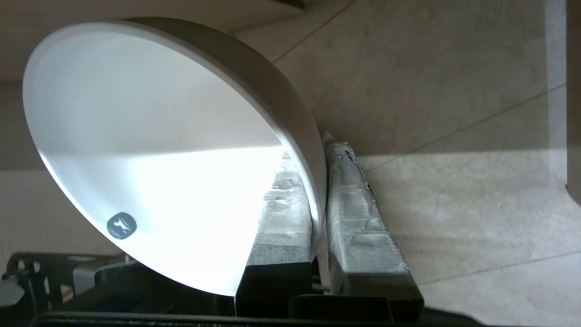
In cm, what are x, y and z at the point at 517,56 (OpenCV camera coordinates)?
(40.7, -19.7, 52.2)

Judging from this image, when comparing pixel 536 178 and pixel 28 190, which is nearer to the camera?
pixel 536 178

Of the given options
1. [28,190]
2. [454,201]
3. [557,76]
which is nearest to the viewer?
[557,76]

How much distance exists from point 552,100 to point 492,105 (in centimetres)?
9.2

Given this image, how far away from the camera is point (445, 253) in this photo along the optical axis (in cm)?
69.2

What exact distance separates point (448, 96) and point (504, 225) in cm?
30.6

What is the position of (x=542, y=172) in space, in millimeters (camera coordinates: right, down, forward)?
(489, 13, 565)

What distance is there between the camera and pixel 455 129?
59.8 centimetres

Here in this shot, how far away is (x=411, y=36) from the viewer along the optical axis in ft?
1.887

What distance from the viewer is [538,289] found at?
25.29 inches

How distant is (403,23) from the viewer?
574 mm

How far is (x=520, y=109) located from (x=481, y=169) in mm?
133

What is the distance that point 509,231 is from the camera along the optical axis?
624mm

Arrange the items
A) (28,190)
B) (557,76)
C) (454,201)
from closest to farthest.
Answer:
1. (557,76)
2. (454,201)
3. (28,190)

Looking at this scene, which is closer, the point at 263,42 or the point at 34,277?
the point at 34,277

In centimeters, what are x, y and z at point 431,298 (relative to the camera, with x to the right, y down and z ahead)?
(35.6, 33.8, 74.2)

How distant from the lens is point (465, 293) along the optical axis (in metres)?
0.706

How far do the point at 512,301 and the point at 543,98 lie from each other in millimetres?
462

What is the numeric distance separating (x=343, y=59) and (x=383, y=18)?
111mm

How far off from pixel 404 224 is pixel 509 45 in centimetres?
42.3

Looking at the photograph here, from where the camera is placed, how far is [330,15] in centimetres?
62.0

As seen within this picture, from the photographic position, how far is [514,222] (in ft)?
2.014

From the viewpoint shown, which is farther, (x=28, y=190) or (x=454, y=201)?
(x=28, y=190)
